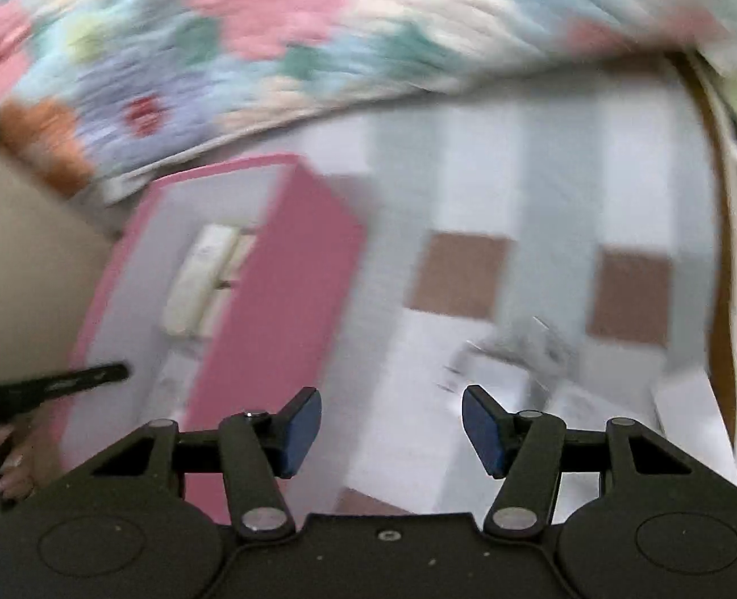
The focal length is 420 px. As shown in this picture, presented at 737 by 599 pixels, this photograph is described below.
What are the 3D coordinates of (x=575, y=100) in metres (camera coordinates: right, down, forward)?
(0.162, -0.159, 0.278)

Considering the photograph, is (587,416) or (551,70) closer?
(587,416)

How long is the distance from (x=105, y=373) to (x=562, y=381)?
396 mm

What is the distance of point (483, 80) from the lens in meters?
0.315

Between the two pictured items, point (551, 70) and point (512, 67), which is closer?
point (512, 67)

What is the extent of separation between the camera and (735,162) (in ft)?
0.693

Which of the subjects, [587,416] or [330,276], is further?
[330,276]

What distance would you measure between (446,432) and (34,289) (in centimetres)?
44.4

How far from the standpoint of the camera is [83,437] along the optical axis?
33.3cm

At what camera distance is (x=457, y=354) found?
11.10 inches

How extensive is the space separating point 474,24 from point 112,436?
18.84 inches

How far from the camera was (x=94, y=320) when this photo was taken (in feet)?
1.141

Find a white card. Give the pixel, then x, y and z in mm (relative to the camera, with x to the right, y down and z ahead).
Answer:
(690, 418), at (191, 71, 189)

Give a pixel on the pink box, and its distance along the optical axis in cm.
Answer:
[281, 282], 28.8 cm

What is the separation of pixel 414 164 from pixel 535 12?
184mm

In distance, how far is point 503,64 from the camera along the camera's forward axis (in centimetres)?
24.0

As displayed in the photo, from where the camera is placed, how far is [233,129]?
37.5 cm

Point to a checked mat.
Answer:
(508, 191)

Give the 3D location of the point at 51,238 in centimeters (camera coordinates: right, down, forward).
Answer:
(-35.8, -6.9, 37.2)

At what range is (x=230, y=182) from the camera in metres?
0.351
